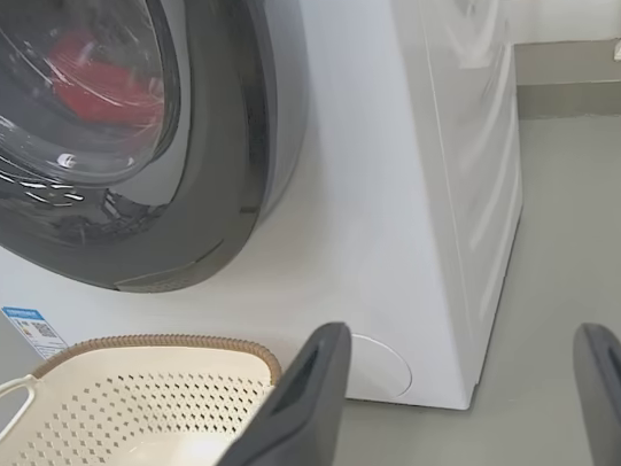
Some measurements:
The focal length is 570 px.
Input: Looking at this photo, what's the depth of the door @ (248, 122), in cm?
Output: 37.5
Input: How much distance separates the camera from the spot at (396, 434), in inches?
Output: 22.9
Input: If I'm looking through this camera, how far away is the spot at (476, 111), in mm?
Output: 525
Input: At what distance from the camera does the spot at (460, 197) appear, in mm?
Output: 492
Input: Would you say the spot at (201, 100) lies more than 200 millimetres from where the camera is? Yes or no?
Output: Yes
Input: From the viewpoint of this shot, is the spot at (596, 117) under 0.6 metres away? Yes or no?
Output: No
